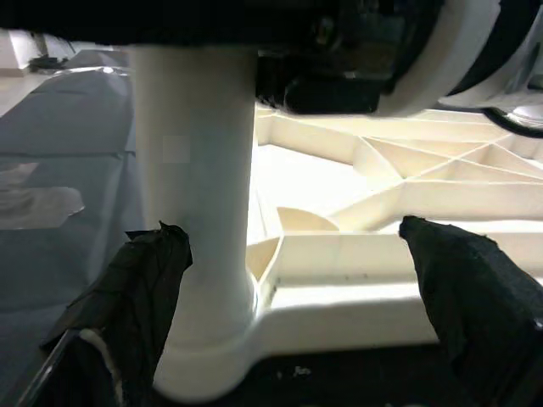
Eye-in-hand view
- Of the spot at <229, 270> and the spot at <162, 340>, is the latter farther from the camera?
- No.
- Which is closer to where the photo was taken from, the spot at <202, 153> or the spot at <273, 341>?
- The spot at <202, 153>.
- distance from camera to the spot at <120, 342> (centimeters)? A rough figure will do.
- 6 cm.
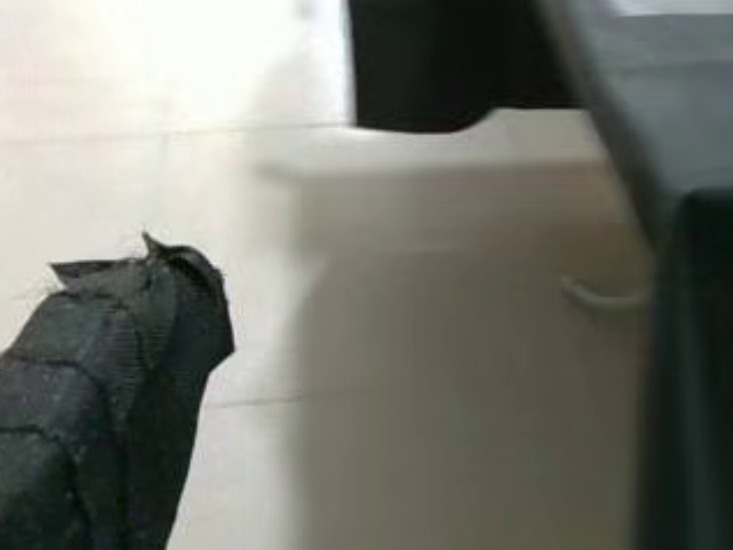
- Of the spot at <697, 402> and the spot at <613, 17>, is the latter farther from the camera?
- Yes.
- Which is closer to where the photo was taken from, the spot at <687, 258> or the spot at <601, 66>?
- The spot at <687, 258>.
- distance from camera to the spot at <643, 504> (centimeters)? A rough figure will do.
- 22 cm.
